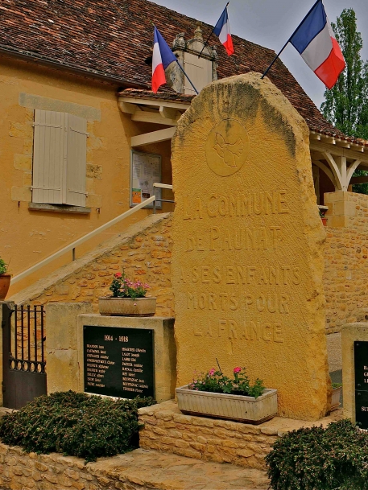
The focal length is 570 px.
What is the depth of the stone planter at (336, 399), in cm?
516.6
